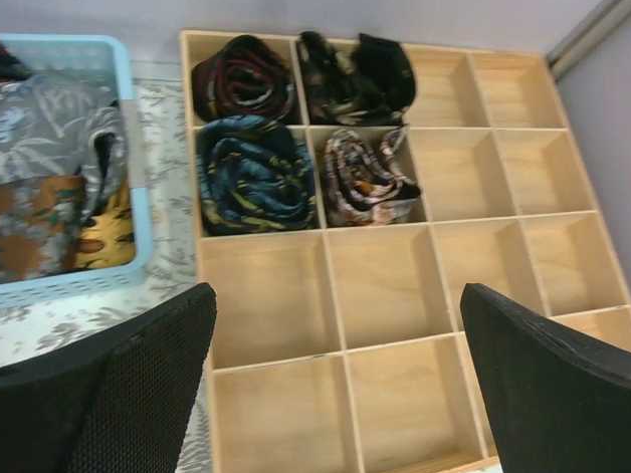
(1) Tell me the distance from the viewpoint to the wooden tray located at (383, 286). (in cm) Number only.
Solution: 44.3
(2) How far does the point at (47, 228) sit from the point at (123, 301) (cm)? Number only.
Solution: 9.7
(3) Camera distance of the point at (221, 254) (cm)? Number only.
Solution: 40.8
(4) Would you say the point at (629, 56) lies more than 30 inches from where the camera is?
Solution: no
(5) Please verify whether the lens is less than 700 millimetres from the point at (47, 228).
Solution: yes
